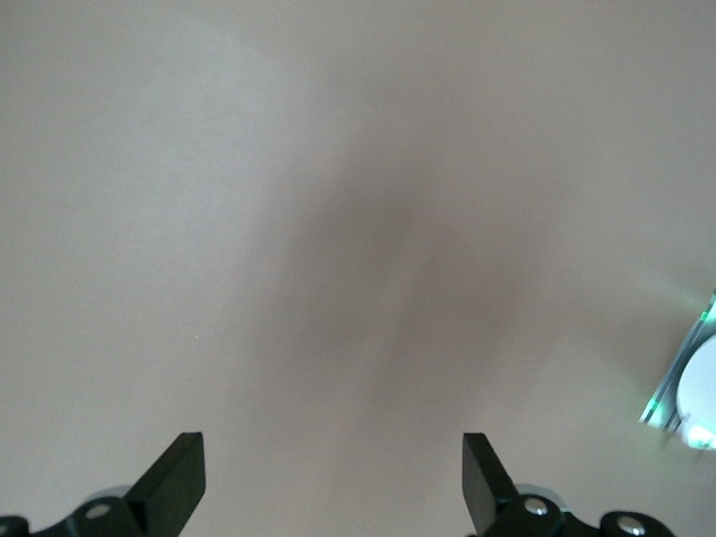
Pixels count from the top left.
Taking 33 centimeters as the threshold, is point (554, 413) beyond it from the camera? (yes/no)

yes

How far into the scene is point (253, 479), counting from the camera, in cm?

Roughly 47.1 centimeters from the viewpoint.

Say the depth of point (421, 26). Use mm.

Depth: 415 millimeters.

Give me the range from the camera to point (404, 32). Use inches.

Point (404, 32) sits about 16.3 inches away.

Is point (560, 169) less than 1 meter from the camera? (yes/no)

yes

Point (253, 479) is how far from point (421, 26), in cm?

About 49.4 centimeters, straight-line.

